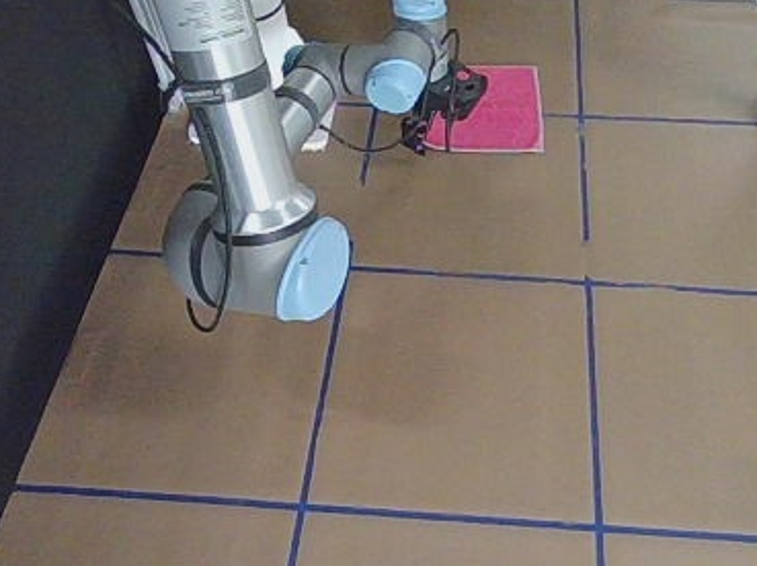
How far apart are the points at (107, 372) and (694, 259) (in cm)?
94.9
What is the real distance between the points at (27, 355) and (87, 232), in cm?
26.5
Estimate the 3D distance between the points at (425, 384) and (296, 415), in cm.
19.4
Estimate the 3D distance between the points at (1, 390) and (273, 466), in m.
0.459
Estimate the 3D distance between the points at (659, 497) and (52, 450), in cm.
85.0
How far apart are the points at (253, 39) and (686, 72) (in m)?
1.097
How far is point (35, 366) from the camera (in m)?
1.244
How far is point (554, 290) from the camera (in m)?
1.233
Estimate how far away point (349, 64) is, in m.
1.090
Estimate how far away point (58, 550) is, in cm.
98.9
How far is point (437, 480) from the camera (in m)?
1.045
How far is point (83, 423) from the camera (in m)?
1.095
